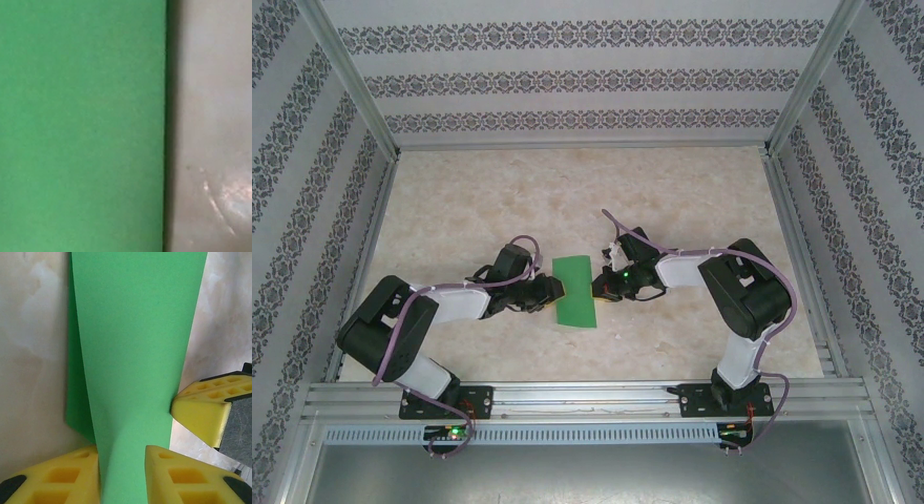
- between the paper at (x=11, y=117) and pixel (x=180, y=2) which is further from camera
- the paper at (x=11, y=117)
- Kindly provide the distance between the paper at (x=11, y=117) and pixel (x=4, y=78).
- 0.7 cm
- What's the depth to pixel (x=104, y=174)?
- 8.2 cm
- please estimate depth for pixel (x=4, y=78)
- 9.5 cm
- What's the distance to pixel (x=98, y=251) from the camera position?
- 8.7 cm
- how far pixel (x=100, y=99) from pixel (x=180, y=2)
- 2.0 cm
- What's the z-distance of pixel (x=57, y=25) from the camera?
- 8.2 cm
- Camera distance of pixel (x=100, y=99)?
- 7.9 cm
